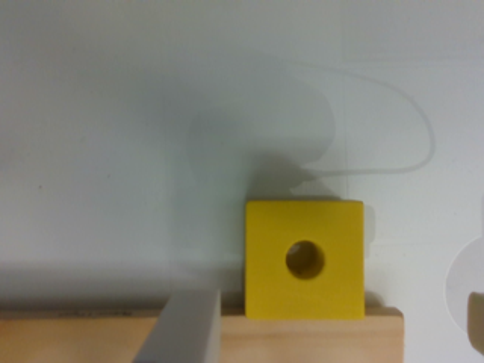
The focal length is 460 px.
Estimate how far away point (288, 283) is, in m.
0.196
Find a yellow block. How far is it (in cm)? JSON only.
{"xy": [304, 244], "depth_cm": 21.5}
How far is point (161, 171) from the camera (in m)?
0.223
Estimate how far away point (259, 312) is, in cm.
19.5
